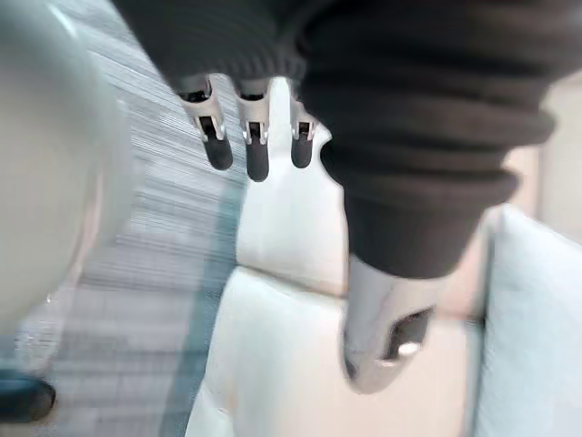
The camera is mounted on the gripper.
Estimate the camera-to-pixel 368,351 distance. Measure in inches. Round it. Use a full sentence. From the viewpoint of this photo, pixel 368,351 is 4 inches away.
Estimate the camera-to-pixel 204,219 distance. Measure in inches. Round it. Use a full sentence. From the viewpoint of this photo, pixel 204,219 is 24 inches away.
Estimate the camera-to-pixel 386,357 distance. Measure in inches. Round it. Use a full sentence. From the viewpoint of this photo, pixel 386,357 is 4 inches away.
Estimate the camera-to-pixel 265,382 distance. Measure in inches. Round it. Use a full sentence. From the viewpoint of this photo, pixel 265,382 is 13 inches away.
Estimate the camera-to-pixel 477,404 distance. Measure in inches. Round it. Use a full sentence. From the viewpoint of this photo, pixel 477,404 is 16 inches away.
